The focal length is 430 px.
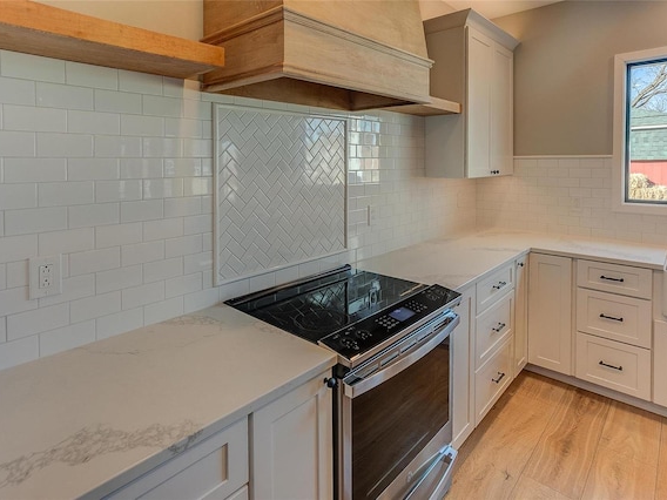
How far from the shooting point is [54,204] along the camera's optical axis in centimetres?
123

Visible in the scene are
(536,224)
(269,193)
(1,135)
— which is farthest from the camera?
(536,224)

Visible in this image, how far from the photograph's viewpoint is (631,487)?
6.22 ft

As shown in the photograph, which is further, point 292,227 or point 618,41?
point 618,41

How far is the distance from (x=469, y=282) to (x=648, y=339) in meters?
1.20

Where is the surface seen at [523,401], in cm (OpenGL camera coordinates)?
(114, -91, -259)

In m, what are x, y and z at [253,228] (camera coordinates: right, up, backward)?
(-0.33, 0.09, -1.76)

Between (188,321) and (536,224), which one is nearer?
(188,321)

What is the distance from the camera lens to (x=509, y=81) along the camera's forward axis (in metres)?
3.08

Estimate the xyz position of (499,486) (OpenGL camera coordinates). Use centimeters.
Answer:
(74, -106, -193)

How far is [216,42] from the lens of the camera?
4.70 feet

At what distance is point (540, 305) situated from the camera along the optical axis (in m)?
2.70

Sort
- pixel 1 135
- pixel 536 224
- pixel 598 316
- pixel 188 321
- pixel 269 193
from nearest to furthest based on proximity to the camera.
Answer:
1. pixel 1 135
2. pixel 188 321
3. pixel 269 193
4. pixel 598 316
5. pixel 536 224

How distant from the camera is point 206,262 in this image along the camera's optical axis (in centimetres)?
163

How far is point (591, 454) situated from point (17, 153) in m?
2.63

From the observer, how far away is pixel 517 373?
2.68 m

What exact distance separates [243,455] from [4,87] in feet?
3.67

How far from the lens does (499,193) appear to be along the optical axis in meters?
3.38

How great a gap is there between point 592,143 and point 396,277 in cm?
186

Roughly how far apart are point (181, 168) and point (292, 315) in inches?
25.7

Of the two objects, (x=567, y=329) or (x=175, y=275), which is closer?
(x=175, y=275)

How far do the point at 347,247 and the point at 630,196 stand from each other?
2.00 metres

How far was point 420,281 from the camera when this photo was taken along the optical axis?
200 centimetres
